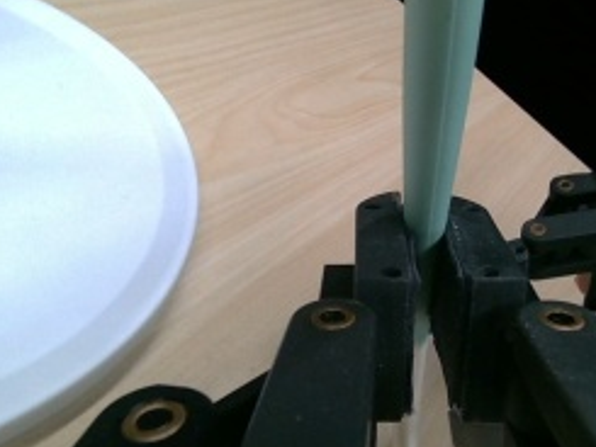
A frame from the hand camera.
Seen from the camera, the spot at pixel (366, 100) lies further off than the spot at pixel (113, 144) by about 11.4 centimetres.
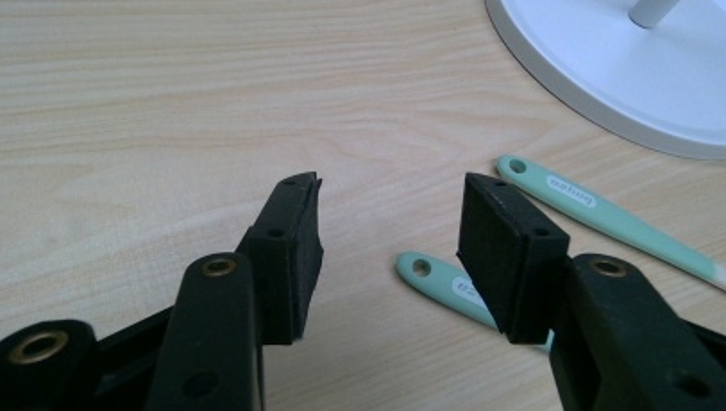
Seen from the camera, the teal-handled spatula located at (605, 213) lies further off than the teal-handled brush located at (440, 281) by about 2.9 centimetres.
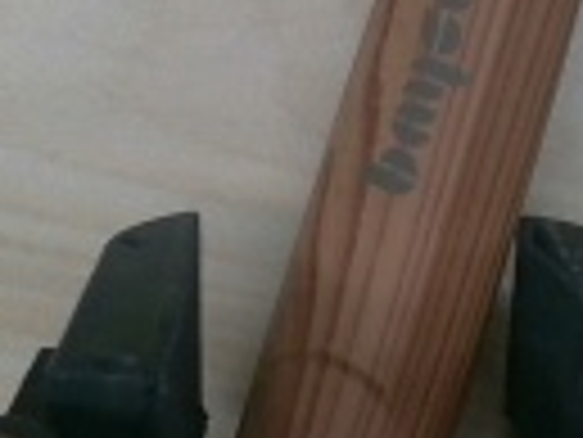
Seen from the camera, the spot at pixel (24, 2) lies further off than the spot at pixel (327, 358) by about 3.3 centimetres.
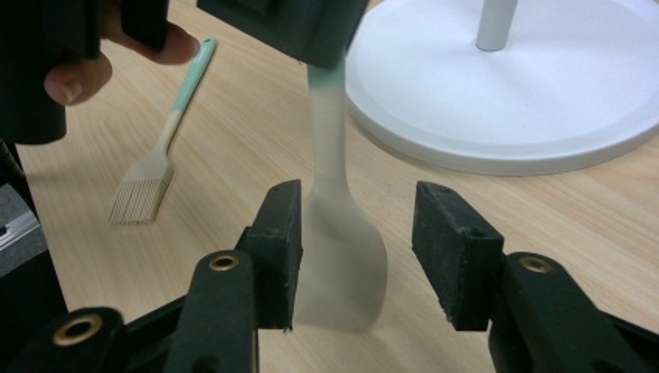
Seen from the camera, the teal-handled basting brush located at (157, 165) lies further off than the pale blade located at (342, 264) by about 9.0 centimetres.
